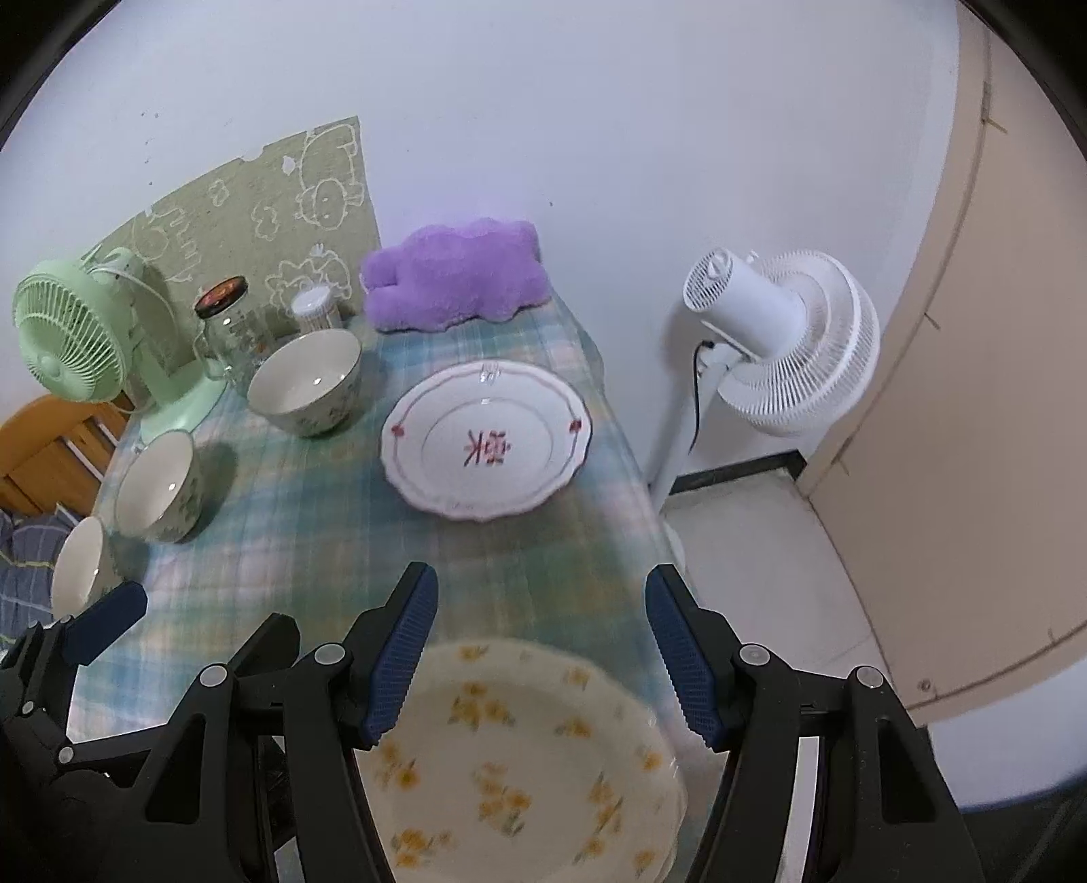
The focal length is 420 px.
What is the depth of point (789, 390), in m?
0.47
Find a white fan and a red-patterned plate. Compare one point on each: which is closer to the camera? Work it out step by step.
White fan: pixel (794, 354), depth ≈ 46.3 cm
Red-patterned plate: pixel (484, 439), depth ≈ 37.0 cm
Depths: 37.0 < 46.3
Closer to the camera: red-patterned plate
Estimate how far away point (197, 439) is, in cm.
39.5
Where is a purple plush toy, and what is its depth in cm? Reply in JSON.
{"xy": [443, 277], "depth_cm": 43.8}
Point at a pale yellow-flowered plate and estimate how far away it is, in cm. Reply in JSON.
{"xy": [518, 765], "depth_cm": 20.7}
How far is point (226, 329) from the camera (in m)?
0.36
